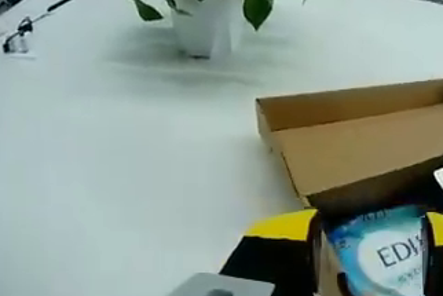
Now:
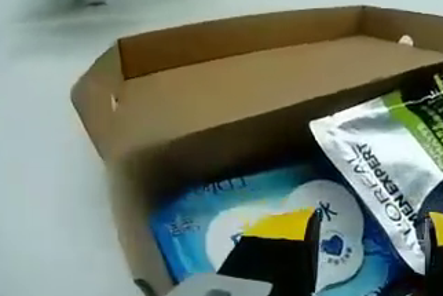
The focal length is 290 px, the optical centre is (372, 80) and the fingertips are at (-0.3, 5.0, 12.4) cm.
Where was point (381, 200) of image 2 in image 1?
out of view
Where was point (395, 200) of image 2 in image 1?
out of view
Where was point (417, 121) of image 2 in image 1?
out of view
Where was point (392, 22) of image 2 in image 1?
out of view
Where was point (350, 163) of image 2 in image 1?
out of view
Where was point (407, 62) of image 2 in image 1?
out of view
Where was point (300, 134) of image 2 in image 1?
[424, 180]
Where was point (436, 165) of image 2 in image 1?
out of view
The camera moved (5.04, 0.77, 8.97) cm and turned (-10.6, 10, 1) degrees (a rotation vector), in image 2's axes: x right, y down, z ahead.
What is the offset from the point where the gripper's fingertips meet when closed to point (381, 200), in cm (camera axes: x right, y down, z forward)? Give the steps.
Same point in image 1: out of view, so can't triangulate
Estimated depth: about 16.1 cm
Right of the camera: about 0.5 cm
Down from the camera: about 7.0 cm
From the fingertips = (right, down, depth) - fingertips = (0.5, 7.0, 16.1) - (-0.3, 5.0, 12.4) = (0.8, 2.0, 3.7) cm
Between the fingers? no
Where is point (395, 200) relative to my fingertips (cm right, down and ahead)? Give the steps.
Same point in image 1: out of view, so can't triangulate
Estimated depth: about 16.5 cm
Right of the camera: about 1.4 cm
Down from the camera: about 7.3 cm
From the fingertips = (right, down, depth) - fingertips = (1.4, 7.3, 16.5) - (-0.3, 5.0, 12.4) = (1.7, 2.3, 4.1) cm
Between the fingers? no
